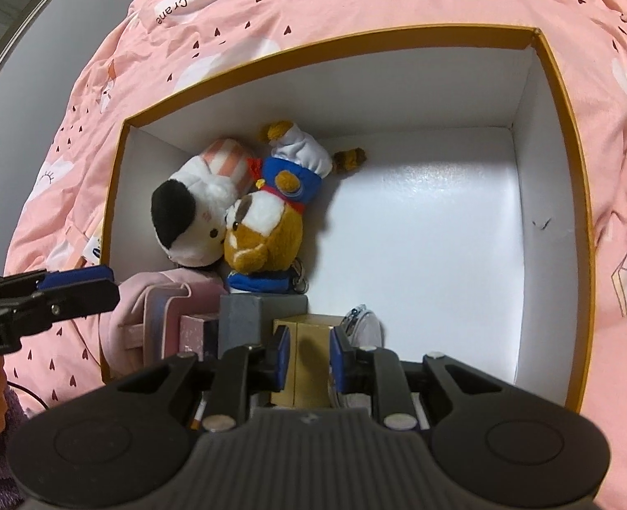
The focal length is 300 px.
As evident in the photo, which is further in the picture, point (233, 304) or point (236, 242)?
point (236, 242)

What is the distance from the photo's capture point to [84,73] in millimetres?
506

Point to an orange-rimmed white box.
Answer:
(563, 106)

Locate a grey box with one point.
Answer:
[249,317]

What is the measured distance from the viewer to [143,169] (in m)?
0.23

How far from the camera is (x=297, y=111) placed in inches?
8.37

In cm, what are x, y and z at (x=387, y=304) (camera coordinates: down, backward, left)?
(3.6, -22.0, -5.4)

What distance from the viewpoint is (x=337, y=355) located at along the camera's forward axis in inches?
4.38

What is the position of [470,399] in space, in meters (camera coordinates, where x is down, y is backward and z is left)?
(0.034, -0.060, -0.037)

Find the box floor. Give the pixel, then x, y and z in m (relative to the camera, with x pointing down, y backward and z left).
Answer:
(439, 251), at (-0.003, -0.210, -0.091)

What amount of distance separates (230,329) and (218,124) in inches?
6.35

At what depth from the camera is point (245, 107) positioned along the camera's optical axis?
0.21 metres

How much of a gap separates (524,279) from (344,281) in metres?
0.14

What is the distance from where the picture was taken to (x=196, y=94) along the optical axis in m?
0.18

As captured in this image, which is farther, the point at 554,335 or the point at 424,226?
the point at 424,226

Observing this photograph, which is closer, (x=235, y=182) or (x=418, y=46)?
(x=418, y=46)

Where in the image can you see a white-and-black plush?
(191,206)

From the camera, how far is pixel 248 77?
169 mm

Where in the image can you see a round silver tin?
(367, 328)

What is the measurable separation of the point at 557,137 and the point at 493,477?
0.14 m

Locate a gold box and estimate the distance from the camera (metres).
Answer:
(311, 355), 0.177 metres

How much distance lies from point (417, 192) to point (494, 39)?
0.13m

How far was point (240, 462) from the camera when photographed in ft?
0.14
